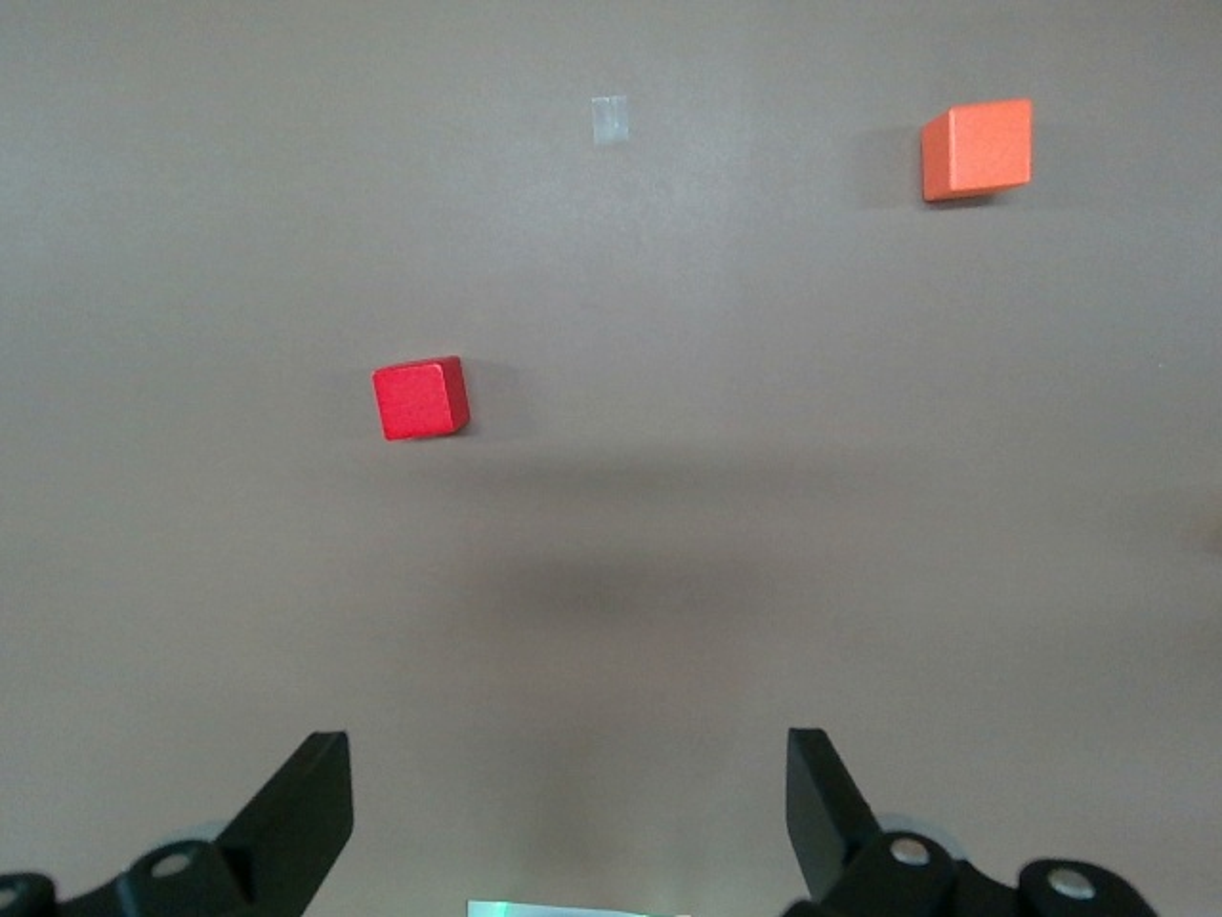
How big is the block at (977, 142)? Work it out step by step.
Physical size: about 5.3 cm
Edges: (977, 104), (977, 193)
Size in pixels = 193 - 104 = 89 px
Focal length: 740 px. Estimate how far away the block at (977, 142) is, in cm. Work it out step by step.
Depth = focal length * physical size / size in pixels = 740 * 5.3 / 89 = 44.1 cm
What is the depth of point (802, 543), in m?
0.56
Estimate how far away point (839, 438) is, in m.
0.54
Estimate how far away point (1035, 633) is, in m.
0.56
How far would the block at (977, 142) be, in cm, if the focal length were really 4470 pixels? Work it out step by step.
Depth = focal length * physical size / size in pixels = 4470 * 5.3 / 89 = 266.2 cm
